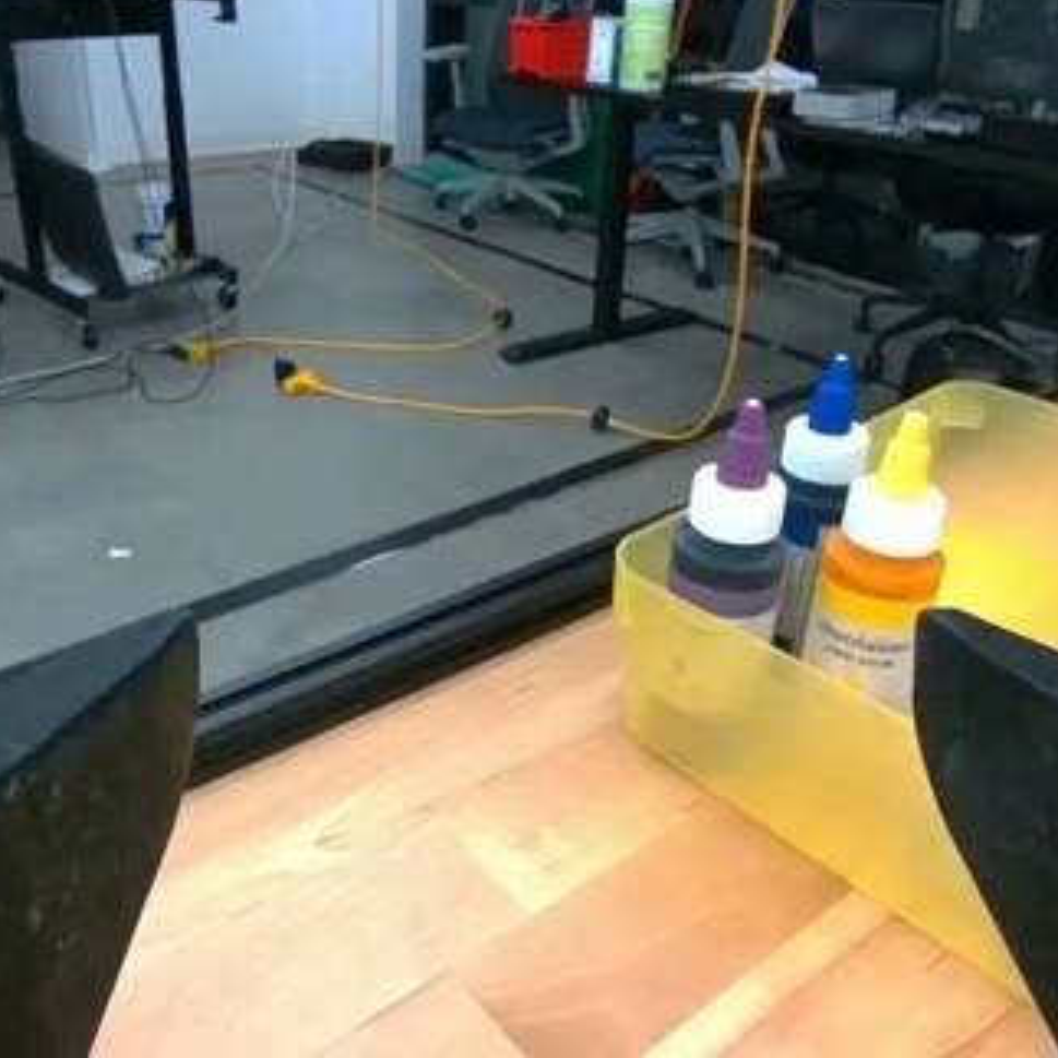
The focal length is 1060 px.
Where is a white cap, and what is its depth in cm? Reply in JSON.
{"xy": [735, 515], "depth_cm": 30.9}
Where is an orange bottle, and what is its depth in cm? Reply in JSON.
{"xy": [882, 578], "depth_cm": 30.1}
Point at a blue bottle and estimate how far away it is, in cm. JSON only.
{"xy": [823, 466], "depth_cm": 34.3}
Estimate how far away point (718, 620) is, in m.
0.304
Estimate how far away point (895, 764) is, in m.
0.274
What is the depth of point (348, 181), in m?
4.744
